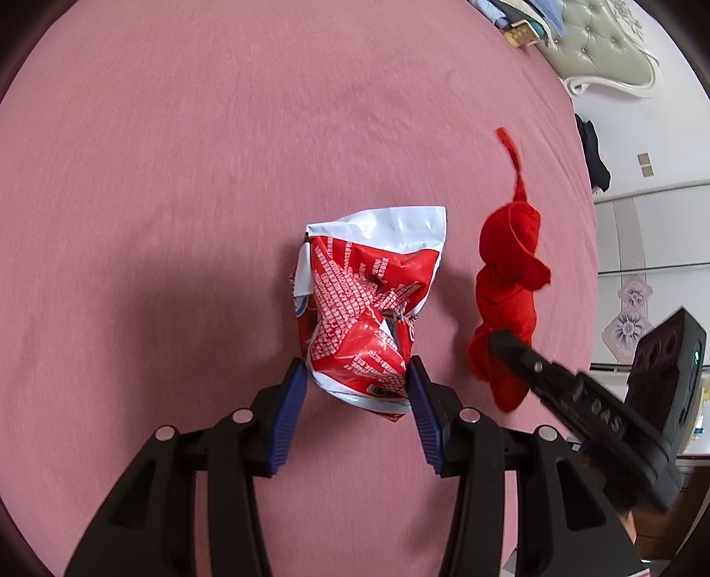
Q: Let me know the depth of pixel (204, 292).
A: Estimated at 104 millimeters.
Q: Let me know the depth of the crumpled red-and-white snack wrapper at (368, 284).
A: Estimated at 104 millimeters.
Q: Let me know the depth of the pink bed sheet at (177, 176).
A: Estimated at 97 millimeters.
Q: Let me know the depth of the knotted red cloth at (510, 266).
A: Estimated at 123 millimeters.
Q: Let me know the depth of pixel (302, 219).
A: Estimated at 127 millimeters.
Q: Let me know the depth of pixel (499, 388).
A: Estimated at 147 millimeters.
